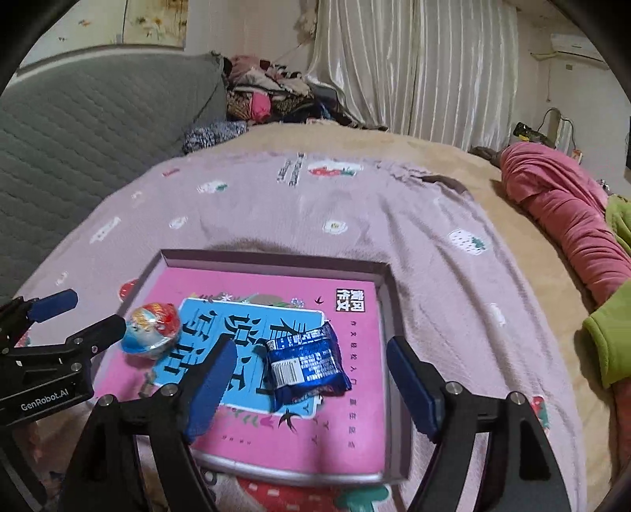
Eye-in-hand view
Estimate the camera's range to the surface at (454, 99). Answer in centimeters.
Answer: 164.8 centimeters
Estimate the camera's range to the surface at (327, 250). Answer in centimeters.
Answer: 32.4 centimeters
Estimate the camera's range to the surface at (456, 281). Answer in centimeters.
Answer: 28.5 centimeters
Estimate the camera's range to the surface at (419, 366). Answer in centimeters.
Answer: 8.6 centimeters
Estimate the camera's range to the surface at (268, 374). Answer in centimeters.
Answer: 20.4 centimeters
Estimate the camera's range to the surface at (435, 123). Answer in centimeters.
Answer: 186.6 centimeters
